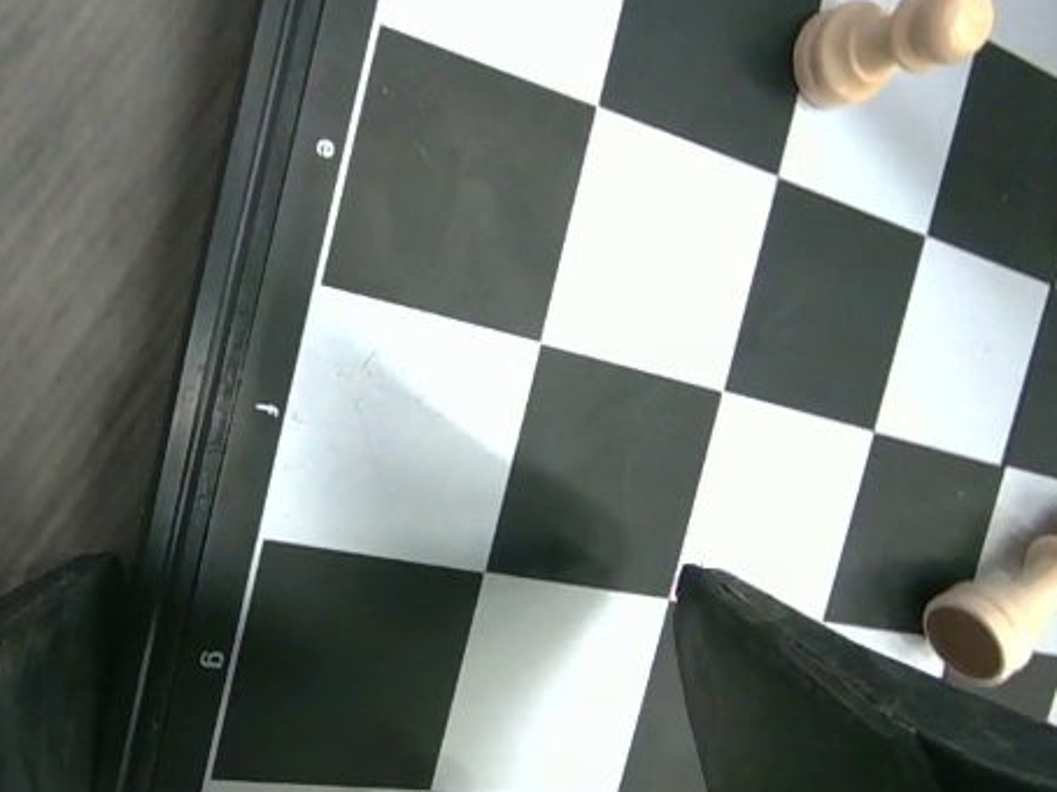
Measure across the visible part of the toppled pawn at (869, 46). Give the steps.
Actual span ≈ 2.9 cm
Endpoints: (794, 72), (992, 6)
Span in pixels = √((992 − 794)² + (72 − 6)²) = 209 px
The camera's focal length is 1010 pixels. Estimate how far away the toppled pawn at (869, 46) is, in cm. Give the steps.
Depth = focal length × actual span ÷ span in pixels = 1010 × 2.9 ÷ 209 = 14.0 cm
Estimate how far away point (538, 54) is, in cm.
14.5
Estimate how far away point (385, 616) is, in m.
0.15
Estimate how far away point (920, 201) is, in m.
0.18
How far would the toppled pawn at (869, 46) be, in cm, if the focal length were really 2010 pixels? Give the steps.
Depth = focal length × actual span ÷ span in pixels = 2010 × 2.9 ÷ 209 = 27.9 cm
